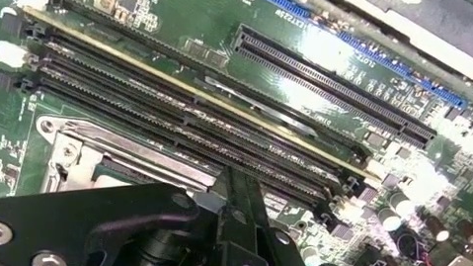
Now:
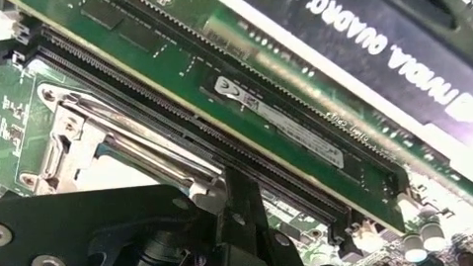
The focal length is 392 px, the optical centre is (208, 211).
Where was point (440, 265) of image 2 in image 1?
[414, 232]
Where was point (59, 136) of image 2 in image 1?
[57, 166]
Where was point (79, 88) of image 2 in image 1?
[76, 116]
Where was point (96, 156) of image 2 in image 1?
[93, 179]
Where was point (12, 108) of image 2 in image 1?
[9, 147]
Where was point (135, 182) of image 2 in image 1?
hidden
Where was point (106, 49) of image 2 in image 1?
[117, 50]
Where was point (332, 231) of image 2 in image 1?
[317, 213]
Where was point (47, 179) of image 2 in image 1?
hidden
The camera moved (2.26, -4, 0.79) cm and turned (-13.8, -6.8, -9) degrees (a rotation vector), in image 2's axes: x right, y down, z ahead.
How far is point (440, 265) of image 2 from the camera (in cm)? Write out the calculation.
Match in image 1: (414, 232)
Lens distortion: small
With the camera's turn undone = (414, 232) rotated by (13.8, 6.8, 9) degrees = (480, 174)
Disparity in y = 174 - 265 = -91 px
Pixels from centre = 174 - 211 = -37 px
Depth = (focal length * move down - pixels from centre * move ahead) / disparity = (392 * (-4) - (-37) * 0.79) / (-91) = (-1568 - (-29.23)) / (-91) = -1538.77 / (-91) = 16.9 cm
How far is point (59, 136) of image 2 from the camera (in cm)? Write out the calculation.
Match in image 1: (57, 166)
Lens distortion: small
With the camera's turn undone = (57, 166) rotated by (13.8, 6.8, 9) degrees = (117, 49)
Disparity in y = 49 - 136 = -87 px
Pixels from centre = 49 - 211 = -162 px
Depth = (focal length * move down - pixels from centre * move ahead) / disparity = (392 * (-4) - (-162) * 0.79) / (-87) = (-1568 - (-127.98)) / (-87) = -1440.02 / (-87) = 16.6 cm
